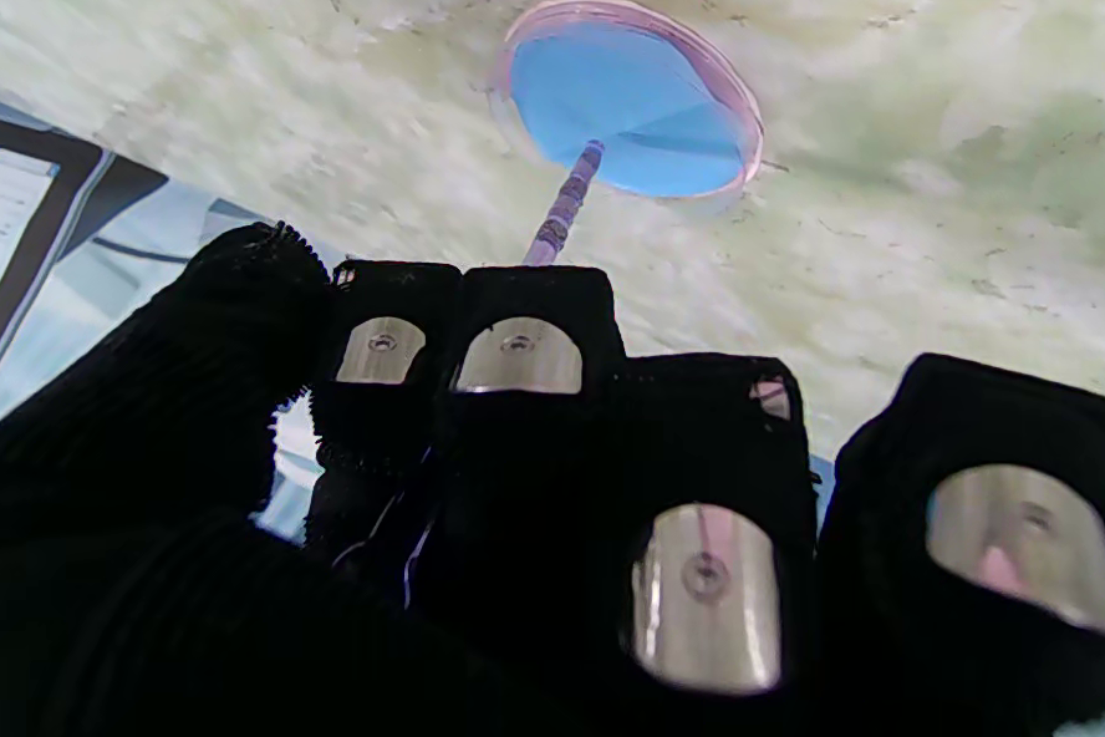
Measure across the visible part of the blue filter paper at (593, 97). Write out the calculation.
Physical size: about 7.8 cm
Opposite edges: (510, 73), (739, 141)
Size in the image = sqrt((739 - 510)^2 + (141 - 73)^2) = 239 px
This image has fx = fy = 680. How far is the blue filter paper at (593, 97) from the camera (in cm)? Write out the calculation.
Distance from the camera = focal length * physical size / size in the image = 680 * 7.8 / 239 = 22.2 cm
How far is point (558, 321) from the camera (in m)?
0.081
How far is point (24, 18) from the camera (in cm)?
39.5
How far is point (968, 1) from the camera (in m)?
0.140
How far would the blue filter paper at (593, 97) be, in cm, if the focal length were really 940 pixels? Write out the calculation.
Distance from the camera = focal length * physical size / size in the image = 940 * 7.8 / 239 = 30.7 cm
